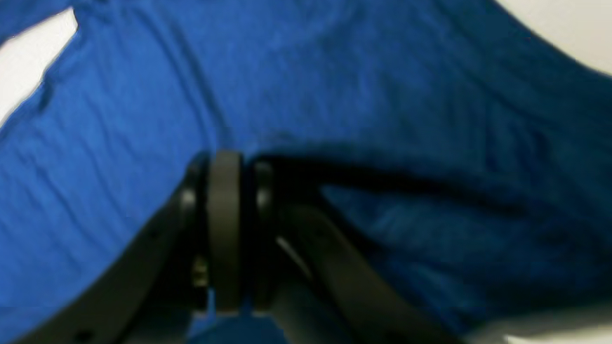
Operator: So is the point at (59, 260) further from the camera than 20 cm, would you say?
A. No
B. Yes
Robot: B
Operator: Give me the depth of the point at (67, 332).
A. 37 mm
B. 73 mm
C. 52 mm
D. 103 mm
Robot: C
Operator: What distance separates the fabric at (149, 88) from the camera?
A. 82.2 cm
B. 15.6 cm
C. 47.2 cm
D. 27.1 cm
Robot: D
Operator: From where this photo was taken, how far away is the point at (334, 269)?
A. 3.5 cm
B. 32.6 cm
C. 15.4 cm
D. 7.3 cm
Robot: D
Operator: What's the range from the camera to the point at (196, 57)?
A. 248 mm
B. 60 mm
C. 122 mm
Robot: A
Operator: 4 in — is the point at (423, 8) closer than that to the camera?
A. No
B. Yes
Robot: A
